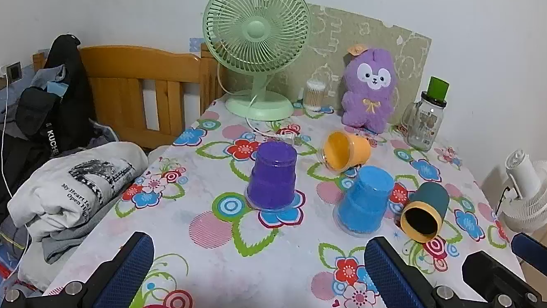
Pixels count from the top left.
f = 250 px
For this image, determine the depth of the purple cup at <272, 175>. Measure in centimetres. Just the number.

32.2

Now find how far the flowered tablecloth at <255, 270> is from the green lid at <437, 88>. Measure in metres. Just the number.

0.563

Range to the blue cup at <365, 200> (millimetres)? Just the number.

295

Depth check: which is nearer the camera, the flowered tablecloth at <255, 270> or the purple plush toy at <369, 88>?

flowered tablecloth

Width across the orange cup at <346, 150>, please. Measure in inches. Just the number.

3.5

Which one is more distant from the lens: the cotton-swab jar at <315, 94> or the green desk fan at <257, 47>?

cotton-swab jar

